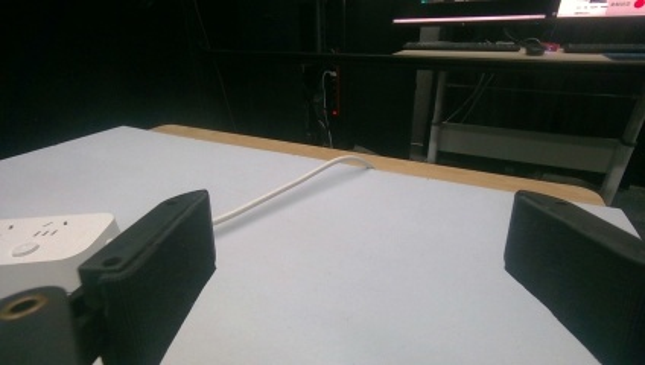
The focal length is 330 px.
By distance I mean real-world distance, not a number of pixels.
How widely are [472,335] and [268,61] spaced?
136.0 centimetres

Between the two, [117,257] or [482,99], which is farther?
[482,99]

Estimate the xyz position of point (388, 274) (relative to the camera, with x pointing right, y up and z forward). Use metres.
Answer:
(0.053, -0.074, 0.265)

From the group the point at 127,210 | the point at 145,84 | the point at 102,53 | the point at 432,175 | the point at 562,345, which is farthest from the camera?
the point at 145,84

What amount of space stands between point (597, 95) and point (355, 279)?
197.5 centimetres

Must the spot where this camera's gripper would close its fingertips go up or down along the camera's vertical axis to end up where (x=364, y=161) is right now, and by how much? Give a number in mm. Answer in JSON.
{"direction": "up", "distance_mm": 35}

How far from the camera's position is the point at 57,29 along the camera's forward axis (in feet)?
3.38

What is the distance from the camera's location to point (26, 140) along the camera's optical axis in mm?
969

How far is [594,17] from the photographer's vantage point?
4.181 feet

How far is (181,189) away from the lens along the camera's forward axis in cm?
40.8

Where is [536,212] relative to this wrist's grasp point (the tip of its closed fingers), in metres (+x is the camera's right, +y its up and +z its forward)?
(0.047, -0.001, -0.027)

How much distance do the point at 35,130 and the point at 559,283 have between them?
1.31 metres

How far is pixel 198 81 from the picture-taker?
1.58m

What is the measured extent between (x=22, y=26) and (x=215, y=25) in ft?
2.42

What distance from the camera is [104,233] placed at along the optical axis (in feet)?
0.89

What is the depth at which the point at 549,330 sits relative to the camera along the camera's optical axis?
214 millimetres

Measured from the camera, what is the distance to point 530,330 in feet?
0.70

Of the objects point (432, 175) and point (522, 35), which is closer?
point (432, 175)

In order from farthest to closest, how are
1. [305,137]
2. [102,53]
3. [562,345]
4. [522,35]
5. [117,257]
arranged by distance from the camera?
1. [305,137]
2. [522,35]
3. [102,53]
4. [562,345]
5. [117,257]

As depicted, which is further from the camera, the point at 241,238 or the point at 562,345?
the point at 241,238

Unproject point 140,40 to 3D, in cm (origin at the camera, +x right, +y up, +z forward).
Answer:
(-73.6, 57.7, 133.4)

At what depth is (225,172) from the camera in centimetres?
45.7

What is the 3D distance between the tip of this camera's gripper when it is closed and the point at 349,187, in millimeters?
297

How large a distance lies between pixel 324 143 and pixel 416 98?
0.69 m

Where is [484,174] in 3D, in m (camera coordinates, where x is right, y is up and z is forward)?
(0.234, 0.012, 0.475)

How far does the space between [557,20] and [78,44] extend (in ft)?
5.98

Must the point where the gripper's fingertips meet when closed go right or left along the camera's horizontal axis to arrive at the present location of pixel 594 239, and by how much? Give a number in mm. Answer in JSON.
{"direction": "right", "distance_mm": 49}
